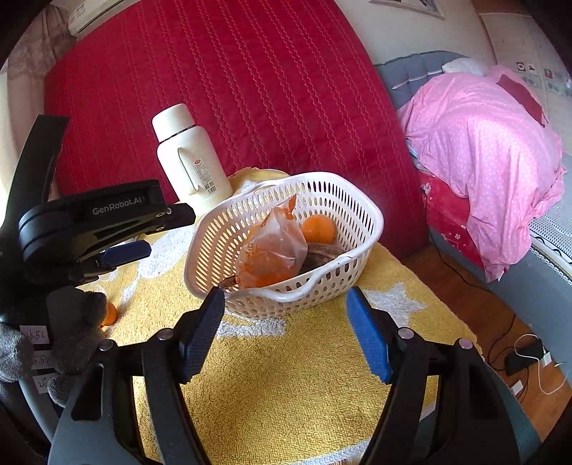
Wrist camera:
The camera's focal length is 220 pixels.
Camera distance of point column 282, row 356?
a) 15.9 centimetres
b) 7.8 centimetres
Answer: a) 15.9 centimetres
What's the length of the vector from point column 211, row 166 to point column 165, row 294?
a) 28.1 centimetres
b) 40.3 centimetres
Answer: a) 28.1 centimetres
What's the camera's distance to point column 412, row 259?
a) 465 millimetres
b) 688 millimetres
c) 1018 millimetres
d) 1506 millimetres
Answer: c) 1018 millimetres
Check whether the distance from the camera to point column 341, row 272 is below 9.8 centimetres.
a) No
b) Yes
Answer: a) No
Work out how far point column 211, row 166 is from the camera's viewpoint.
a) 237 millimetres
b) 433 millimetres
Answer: b) 433 millimetres
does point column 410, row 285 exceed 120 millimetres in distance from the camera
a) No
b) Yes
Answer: b) Yes
